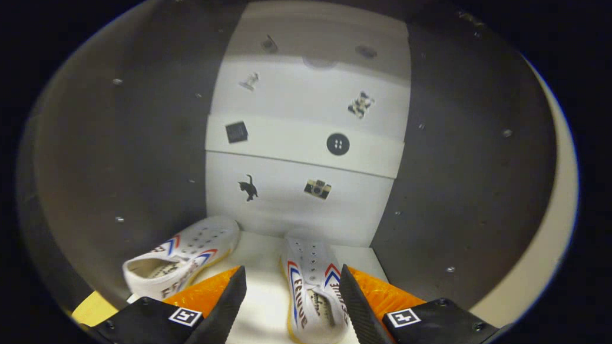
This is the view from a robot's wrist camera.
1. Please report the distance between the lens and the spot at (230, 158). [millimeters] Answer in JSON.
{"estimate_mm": 320}
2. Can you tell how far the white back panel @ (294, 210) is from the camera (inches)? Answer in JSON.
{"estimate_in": 13.3}
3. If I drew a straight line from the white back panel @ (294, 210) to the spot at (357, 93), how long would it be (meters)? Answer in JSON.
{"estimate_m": 0.261}
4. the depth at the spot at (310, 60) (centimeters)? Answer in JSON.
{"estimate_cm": 28.6}
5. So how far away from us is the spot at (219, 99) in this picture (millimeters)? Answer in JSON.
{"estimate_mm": 297}
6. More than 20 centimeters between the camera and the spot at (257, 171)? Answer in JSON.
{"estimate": true}
